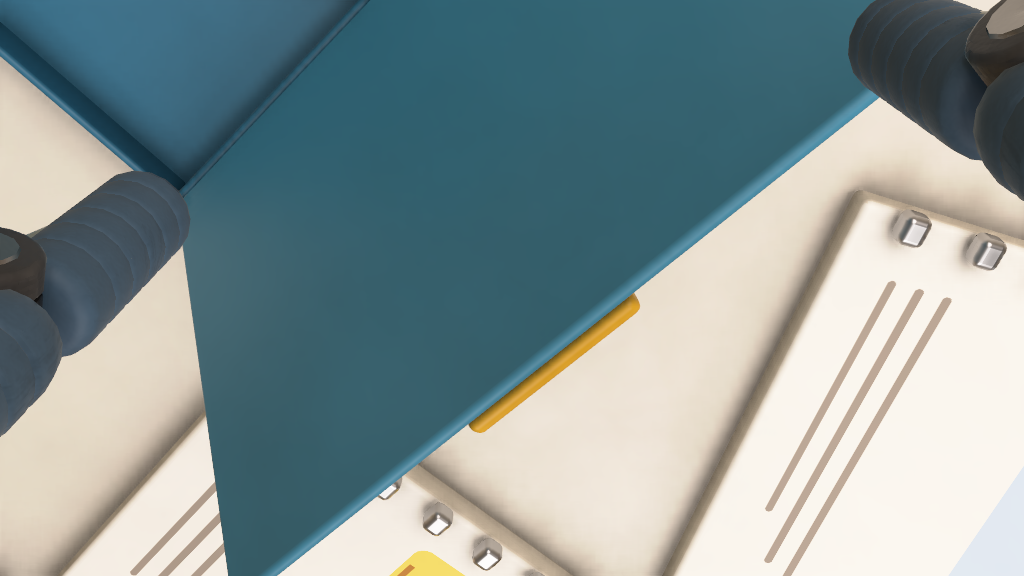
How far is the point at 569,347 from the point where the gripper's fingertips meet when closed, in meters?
0.04

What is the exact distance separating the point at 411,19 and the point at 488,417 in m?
0.13

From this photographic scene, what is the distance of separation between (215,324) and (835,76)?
7.79 inches

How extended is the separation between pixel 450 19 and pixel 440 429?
4.86 inches

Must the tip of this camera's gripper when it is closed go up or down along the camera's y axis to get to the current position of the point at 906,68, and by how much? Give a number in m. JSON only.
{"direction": "up", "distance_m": 0.034}

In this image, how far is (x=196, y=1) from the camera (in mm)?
322

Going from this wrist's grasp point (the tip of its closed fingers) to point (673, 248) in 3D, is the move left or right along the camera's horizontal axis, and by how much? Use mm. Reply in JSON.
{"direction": "right", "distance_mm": 26}

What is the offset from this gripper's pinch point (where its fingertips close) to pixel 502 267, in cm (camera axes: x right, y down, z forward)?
(-0.9, -1.1, 5.4)

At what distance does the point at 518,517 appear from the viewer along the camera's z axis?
16.63 inches

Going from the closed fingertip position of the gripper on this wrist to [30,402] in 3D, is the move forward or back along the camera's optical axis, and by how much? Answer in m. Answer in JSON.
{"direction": "back", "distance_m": 0.053}

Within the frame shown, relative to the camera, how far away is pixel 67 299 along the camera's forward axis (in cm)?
12.5

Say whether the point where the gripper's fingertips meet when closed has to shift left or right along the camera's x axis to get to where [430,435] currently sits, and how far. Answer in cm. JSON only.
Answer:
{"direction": "left", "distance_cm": 2.6}

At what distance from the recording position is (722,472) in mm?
395

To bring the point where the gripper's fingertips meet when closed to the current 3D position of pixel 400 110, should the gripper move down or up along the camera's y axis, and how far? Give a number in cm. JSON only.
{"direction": "up", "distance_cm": 5.7}

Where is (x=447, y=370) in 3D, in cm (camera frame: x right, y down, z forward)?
(-1.5, 1.9, 22.1)

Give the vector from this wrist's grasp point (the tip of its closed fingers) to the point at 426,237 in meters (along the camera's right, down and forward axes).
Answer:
(-0.029, -0.019, 0.076)

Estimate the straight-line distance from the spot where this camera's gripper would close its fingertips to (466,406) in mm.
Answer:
53

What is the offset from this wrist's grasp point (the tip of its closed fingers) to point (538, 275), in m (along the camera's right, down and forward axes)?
(-0.001, -0.009, 0.046)

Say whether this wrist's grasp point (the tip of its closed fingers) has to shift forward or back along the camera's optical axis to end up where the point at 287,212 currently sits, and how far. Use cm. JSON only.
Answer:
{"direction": "forward", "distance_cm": 12.2}

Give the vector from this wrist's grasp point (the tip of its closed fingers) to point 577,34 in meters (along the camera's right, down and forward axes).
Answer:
(0.009, -0.069, 0.067)
